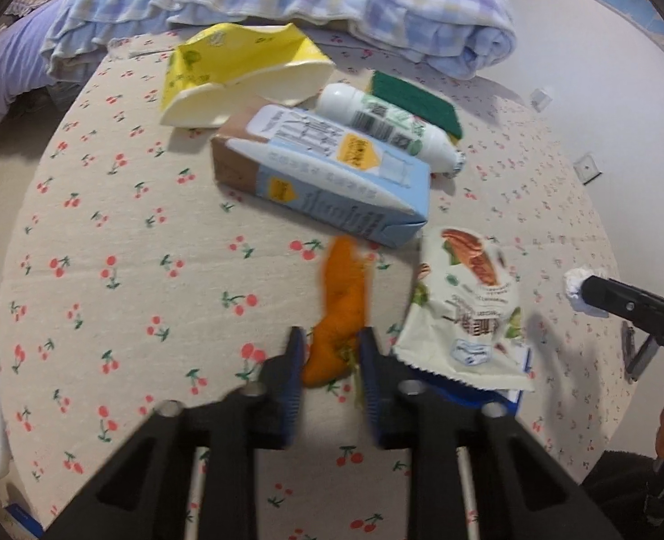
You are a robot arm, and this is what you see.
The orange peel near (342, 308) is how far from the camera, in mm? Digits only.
127

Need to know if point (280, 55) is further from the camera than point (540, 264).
No.

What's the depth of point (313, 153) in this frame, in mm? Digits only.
129

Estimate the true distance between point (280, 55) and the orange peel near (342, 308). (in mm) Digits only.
186

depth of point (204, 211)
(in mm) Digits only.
141

